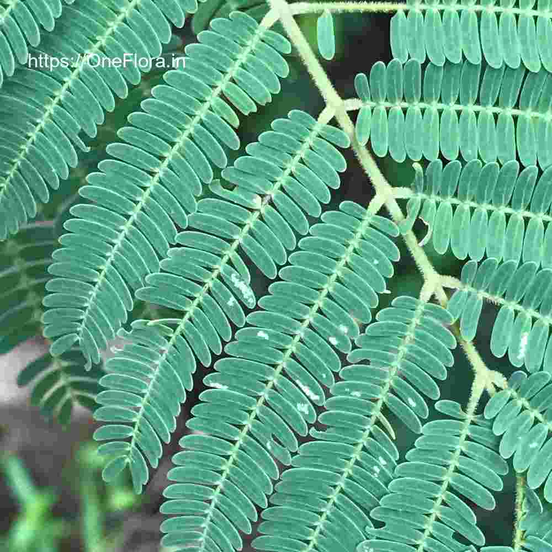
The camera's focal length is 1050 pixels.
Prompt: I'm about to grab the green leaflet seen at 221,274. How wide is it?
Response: 1.7 cm

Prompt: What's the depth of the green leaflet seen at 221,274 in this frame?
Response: 19.0 cm

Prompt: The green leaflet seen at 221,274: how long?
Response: 7.4 cm

